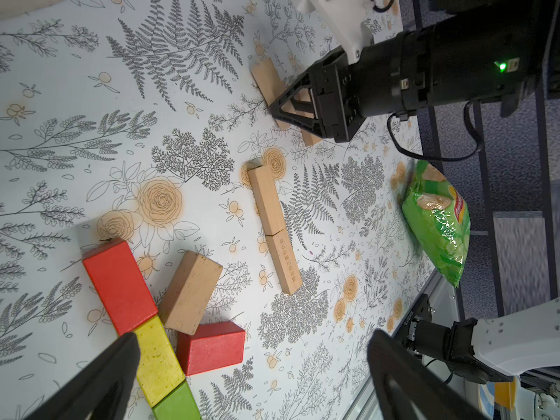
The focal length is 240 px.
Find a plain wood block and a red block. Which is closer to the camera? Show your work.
Plain wood block: pixel (189, 292), depth: about 19.9 cm
Red block: pixel (110, 263), depth: about 16.6 cm
Comparison: 16.6 < 19.9
Closer to the camera: red block
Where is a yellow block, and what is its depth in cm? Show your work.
Pixel: (161, 375)
Opposite edges: (138, 327), (168, 393)
Size in the image = sqrt((168 - 138)^2 + (393 - 327)^2) = 72 px
Real size: about 5.8 cm
Depth = focal length * real size / size in the image = 240 * 5.8 / 72 = 19.3 cm
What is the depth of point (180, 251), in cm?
22.5
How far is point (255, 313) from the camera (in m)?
0.274
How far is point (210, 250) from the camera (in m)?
0.244
